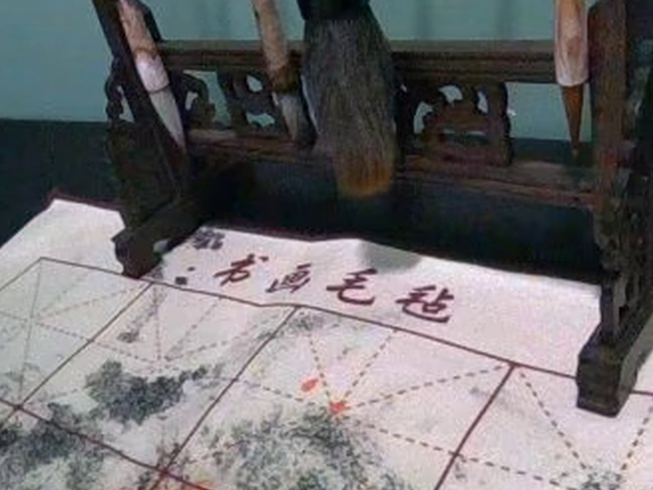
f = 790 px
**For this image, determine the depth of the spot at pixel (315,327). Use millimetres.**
Roughly 337 mm

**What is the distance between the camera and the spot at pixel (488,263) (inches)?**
Roughly 13.6 in

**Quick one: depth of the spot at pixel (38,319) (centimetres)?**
Roughly 40.6 cm

